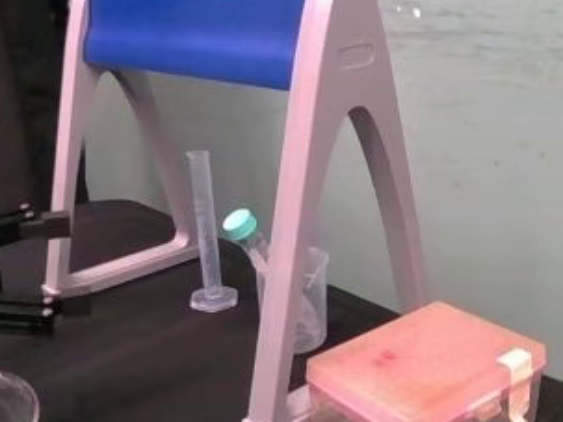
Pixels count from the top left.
How much greater is the camera distance to the spot at pixel (443, 233) than to the spot at pixel (103, 350)? Give it in cm. Return JSON. Answer: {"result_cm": 33.5}
The spot at pixel (405, 79) and the spot at pixel (363, 99): which is further from the camera? Return JSON. Answer: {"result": "spot at pixel (405, 79)"}
Determine whether the spot at pixel (487, 369) is located at a distance greater than 59 cm from the camera. Return JSON. Answer: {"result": false}
Is the spot at pixel (39, 231) at less than 80 cm from the camera? Return JSON. Answer: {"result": true}
how far between the spot at pixel (443, 233) and the spot at pixel (363, 99)
Give it in cm. Return JSON. Answer: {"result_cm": 49.9}
So how far away from us is the spot at pixel (344, 15) in this picture? Give it in cm. Return JSON. Answer: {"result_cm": 39.8}
